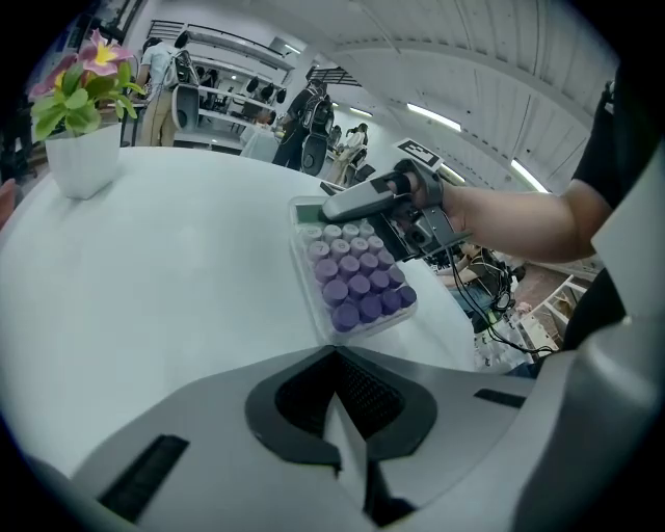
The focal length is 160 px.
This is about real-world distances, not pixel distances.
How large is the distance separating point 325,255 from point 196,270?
103 millimetres

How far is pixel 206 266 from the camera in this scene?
10.5cm

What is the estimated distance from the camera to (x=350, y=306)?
0.108 meters

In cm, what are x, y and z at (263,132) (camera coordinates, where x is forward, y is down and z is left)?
(145.8, -163.7, 83.1)

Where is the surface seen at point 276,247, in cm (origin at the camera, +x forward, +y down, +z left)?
(16.3, -2.1, 6.0)

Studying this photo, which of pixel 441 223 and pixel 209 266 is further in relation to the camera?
pixel 441 223

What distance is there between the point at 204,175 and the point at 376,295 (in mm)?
273

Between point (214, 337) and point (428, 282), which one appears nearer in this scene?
point (214, 337)

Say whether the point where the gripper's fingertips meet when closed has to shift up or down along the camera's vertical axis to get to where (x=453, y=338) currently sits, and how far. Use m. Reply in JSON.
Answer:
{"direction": "down", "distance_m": 0.092}

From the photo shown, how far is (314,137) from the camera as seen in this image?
4.439 feet

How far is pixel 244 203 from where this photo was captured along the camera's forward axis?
0.586 feet

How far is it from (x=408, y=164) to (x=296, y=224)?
14.9cm

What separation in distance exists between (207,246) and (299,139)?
1803 millimetres

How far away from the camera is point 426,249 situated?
18.0cm

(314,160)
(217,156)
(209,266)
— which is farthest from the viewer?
(314,160)

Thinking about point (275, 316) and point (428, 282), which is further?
point (428, 282)

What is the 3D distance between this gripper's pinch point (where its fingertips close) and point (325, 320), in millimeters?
21

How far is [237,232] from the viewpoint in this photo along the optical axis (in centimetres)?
14.5

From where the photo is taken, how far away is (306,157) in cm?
146.0

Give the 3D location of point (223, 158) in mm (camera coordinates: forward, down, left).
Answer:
(228, -209, 206)

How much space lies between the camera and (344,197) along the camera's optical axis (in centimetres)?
14.8

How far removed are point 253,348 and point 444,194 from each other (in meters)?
0.248

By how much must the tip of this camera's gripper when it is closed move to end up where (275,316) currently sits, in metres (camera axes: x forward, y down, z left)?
(0.007, -0.015, 0.053)

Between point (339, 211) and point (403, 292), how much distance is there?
0.311 feet

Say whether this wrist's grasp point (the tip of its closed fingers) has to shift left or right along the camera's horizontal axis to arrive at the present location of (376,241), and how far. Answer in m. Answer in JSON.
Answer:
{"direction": "right", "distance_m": 0.033}

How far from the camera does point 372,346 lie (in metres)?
0.160

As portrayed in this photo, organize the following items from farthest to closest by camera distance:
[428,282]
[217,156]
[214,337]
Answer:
1. [428,282]
2. [217,156]
3. [214,337]
